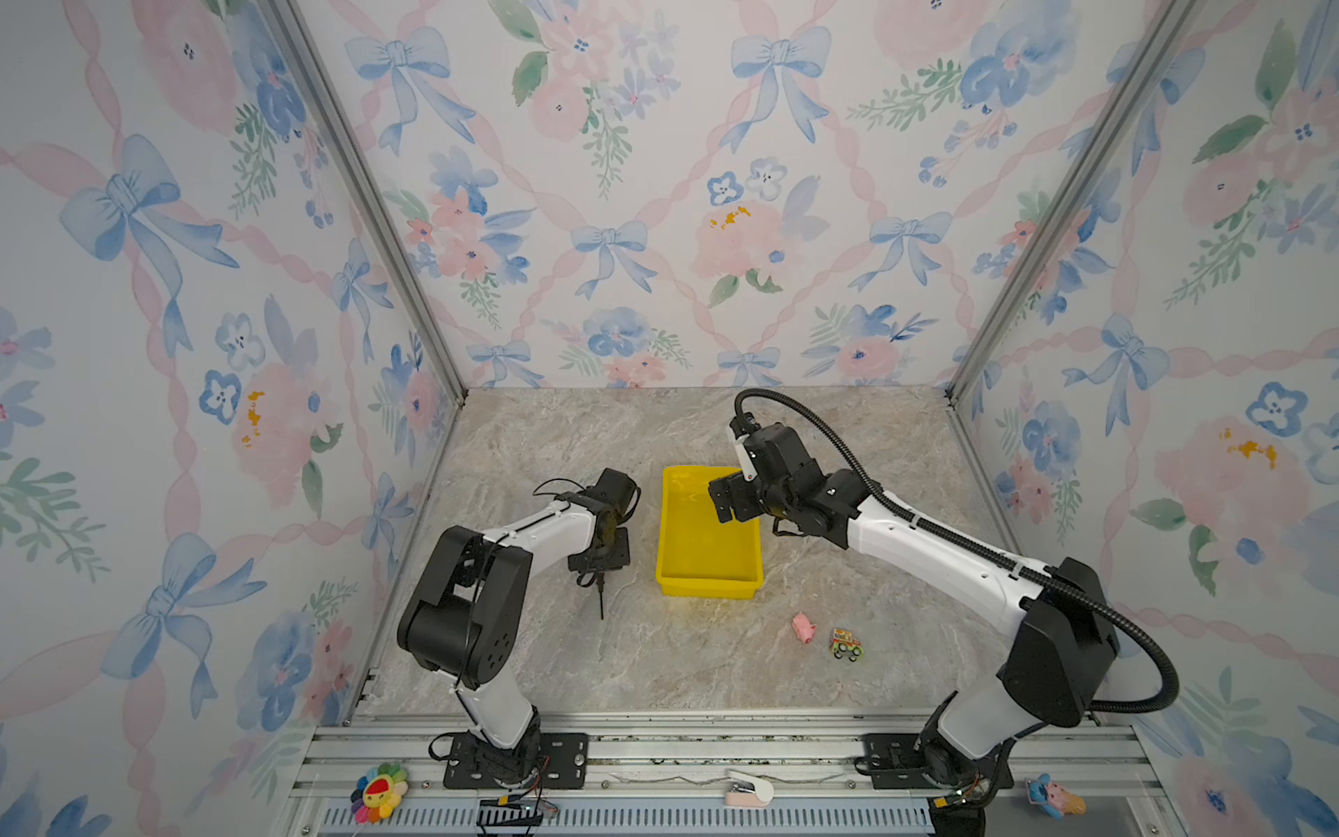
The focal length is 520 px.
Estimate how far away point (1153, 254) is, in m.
0.793
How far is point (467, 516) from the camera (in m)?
1.020
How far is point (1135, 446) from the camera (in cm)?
77.9
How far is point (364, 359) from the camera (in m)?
0.910
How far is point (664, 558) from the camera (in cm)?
88.6
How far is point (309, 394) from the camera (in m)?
0.755
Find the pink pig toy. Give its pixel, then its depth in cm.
(801, 625), 86.0 cm
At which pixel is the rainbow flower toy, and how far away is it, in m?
(381, 789), 0.720 m
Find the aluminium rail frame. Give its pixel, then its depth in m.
(648, 773), 0.754 m
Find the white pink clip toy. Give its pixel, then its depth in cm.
(744, 791), 71.7 cm
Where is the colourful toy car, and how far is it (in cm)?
(842, 643), 84.0 cm
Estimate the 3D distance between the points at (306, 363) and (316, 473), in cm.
16.1
